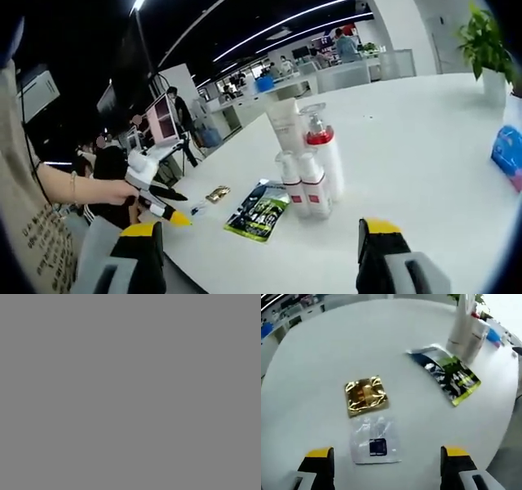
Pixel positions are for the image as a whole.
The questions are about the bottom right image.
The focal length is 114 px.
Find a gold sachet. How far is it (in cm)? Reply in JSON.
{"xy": [365, 395], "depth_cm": 17.8}
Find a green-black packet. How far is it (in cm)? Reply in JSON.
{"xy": [446, 373], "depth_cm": 19.6}
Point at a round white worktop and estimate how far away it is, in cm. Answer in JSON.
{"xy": [335, 353], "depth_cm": 24.4}
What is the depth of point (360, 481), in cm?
11.3
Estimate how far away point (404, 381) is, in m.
0.190
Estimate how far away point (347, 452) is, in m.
0.133
